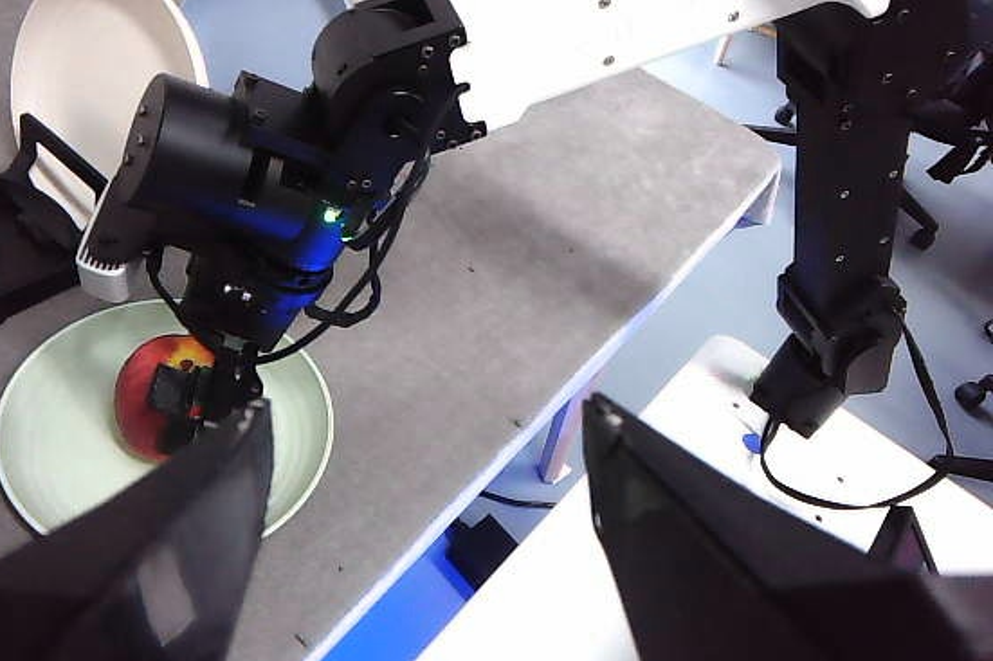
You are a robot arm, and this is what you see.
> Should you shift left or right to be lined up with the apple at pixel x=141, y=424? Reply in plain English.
In this image, the apple at pixel x=141, y=424 sits on the gripper's left.
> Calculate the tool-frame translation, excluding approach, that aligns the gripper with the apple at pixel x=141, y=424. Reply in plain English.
The alignment correction needed for the apple at pixel x=141, y=424 in the end effector's frame is 168 millimetres to the left and 187 millimetres down.
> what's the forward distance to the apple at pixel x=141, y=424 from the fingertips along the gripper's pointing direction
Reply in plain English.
In the pointing direction, the distance still to close between the jaws and the apple at pixel x=141, y=424 is 300 millimetres.
